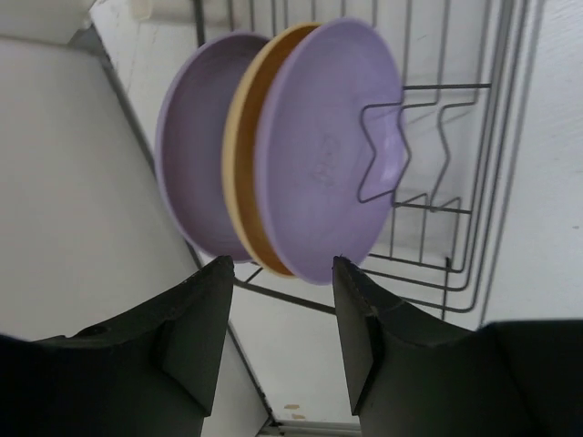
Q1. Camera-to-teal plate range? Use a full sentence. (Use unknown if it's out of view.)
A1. unknown

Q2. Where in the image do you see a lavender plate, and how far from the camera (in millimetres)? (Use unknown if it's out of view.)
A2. [319, 155], 272 mm

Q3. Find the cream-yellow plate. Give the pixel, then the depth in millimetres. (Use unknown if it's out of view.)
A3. [239, 173], 217 mm

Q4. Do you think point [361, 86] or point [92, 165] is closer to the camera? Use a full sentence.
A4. Comparing point [361, 86] with point [92, 165], the nearer to the camera is point [361, 86].

